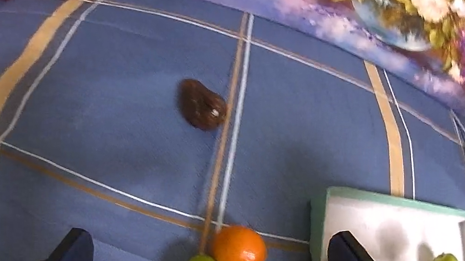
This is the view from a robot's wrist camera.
### Please work out how wide the dark wrinkled fruit at 202,107 is. Roughly is fine.
Roughly 3 cm.

### Give me the depth of the orange at 238,248. Roughly is fine.
Roughly 17 cm.

